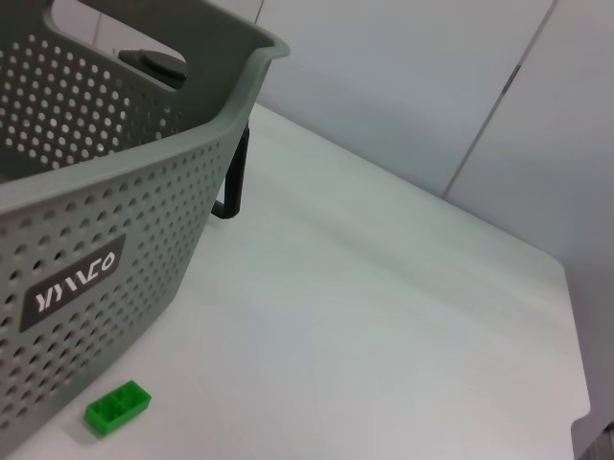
Input: Quick check: width of the green block? Answer in a sentence.
Output: It's about 0.018 meters across.
